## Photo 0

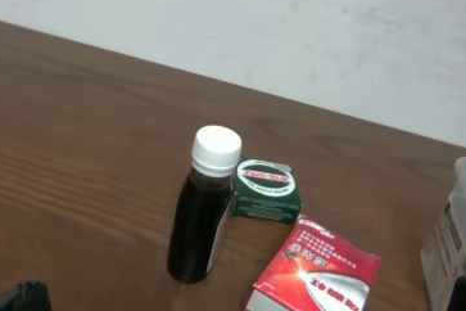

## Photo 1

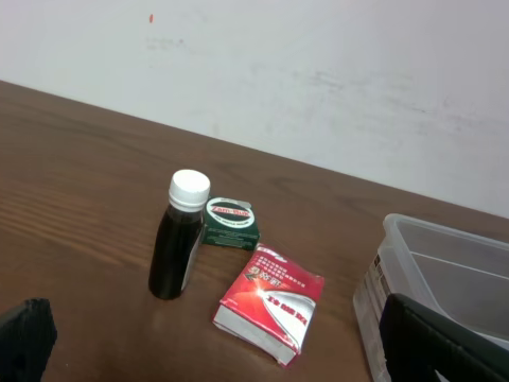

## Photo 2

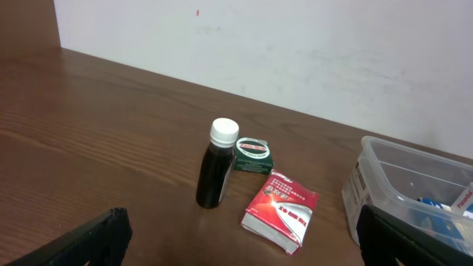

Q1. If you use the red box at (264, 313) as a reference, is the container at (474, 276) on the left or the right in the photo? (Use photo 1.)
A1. right

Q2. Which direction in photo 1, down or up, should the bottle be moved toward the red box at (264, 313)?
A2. down

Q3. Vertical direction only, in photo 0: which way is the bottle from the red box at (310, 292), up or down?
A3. up

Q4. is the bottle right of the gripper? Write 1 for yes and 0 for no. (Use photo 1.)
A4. 0

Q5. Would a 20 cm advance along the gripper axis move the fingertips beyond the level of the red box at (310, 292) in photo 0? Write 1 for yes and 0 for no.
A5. 1

